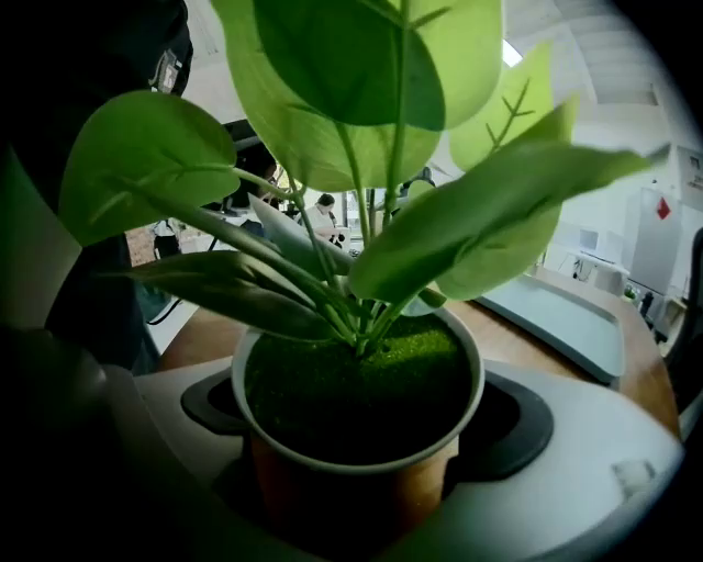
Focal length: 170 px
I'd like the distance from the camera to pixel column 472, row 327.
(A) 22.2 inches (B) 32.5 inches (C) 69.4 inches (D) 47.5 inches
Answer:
D
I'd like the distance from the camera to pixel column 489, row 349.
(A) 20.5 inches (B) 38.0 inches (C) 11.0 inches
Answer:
B
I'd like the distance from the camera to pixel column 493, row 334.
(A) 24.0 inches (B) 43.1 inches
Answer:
B
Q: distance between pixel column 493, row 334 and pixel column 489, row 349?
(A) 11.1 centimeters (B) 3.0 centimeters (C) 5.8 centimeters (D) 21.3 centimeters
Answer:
D
